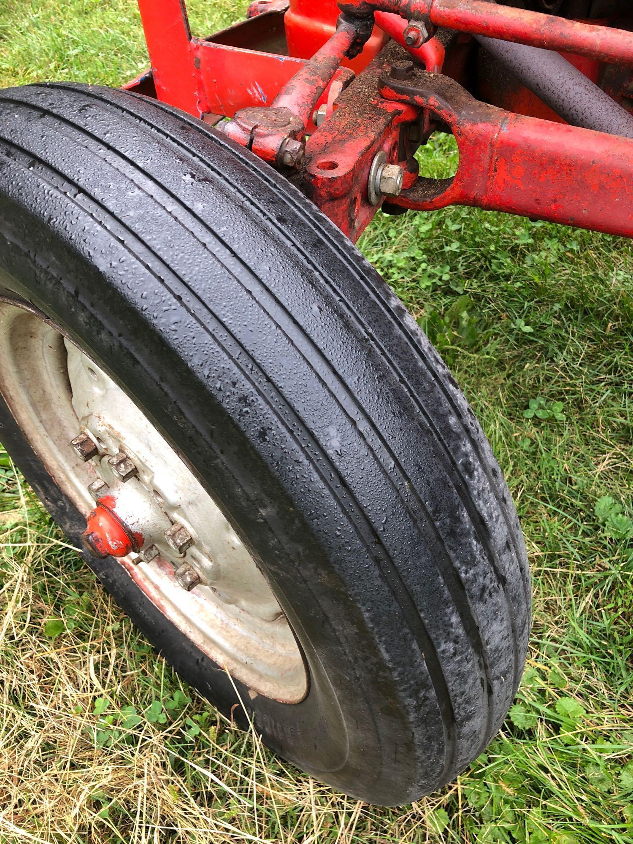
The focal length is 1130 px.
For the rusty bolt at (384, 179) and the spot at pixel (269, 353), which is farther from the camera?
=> the rusty bolt at (384, 179)
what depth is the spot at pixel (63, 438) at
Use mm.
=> about 1120 mm
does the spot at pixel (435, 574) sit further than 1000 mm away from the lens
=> no
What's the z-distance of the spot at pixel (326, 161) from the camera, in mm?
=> about 878 mm
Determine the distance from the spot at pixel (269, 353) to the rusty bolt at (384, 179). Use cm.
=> about 24.9 cm
